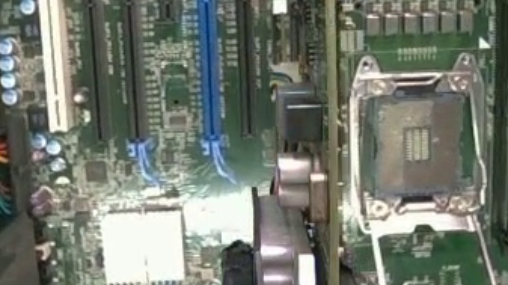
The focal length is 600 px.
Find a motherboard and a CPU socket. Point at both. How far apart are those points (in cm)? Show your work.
Motherboard: at (153, 44), depth ≈ 32.5 cm
CPU socket: at (416, 124), depth ≈ 33.4 cm
Offset across the image ≈ 15.3 cm
Depth offset = 33.4 - 32.5 = 0.9 cm
Distance = sqrt(offset across the image^2 + depth offset^2) = sqrt(15.3^2 + 0.9^2) = 15.3 cm
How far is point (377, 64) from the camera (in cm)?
33.0
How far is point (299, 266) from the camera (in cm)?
11.7
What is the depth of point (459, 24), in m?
0.323
